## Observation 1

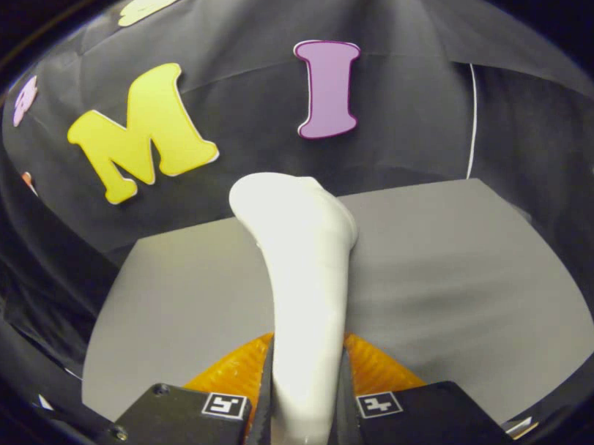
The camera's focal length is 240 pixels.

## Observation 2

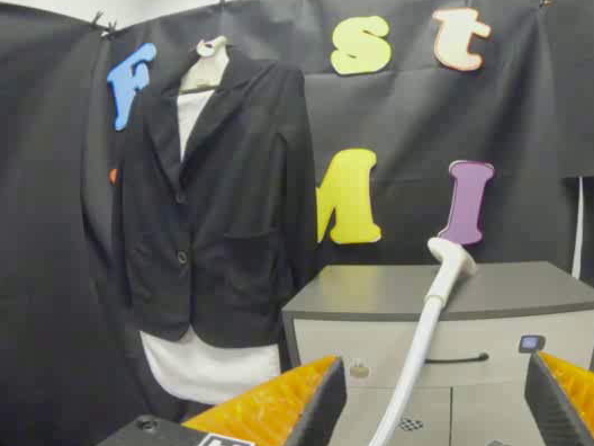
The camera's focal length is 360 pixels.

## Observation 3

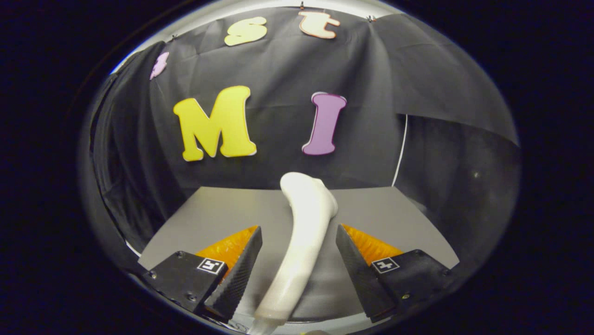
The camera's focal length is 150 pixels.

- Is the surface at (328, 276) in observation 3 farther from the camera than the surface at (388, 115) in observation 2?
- No
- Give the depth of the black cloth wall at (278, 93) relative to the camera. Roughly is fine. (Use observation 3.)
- About 48 centimeters
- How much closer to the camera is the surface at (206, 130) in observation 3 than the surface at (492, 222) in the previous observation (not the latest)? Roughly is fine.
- 50 centimeters
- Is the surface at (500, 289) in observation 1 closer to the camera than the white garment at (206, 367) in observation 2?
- Yes
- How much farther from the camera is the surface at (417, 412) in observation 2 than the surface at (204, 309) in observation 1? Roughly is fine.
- 36 centimeters
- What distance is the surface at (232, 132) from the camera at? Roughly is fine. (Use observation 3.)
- About 52 centimeters
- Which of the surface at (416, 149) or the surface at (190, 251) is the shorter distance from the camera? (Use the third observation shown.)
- The surface at (190, 251)
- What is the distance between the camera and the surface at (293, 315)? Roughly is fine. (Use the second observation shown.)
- About 57 centimeters
